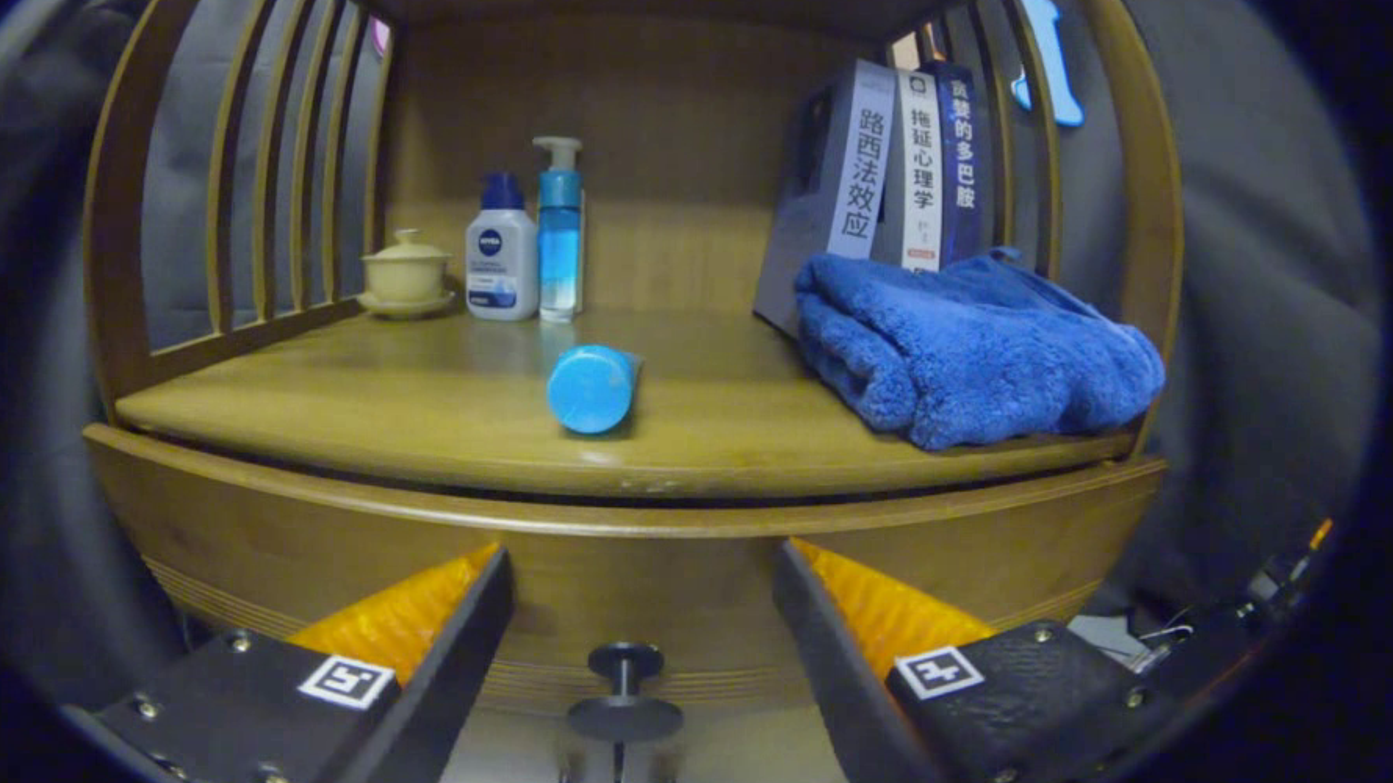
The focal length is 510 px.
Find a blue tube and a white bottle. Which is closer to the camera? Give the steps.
Blue tube: at (593, 389), depth ≈ 18.9 cm
White bottle: at (500, 265), depth ≈ 41.8 cm
Comparison: 18.9 < 41.8
Closer: blue tube
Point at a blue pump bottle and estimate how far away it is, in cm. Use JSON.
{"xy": [559, 230], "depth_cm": 42.8}
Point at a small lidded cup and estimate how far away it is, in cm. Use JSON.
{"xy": [407, 270], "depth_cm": 40.2}
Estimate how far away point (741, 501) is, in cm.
17.2
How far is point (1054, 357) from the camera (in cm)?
16.4
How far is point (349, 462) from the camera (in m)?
0.165
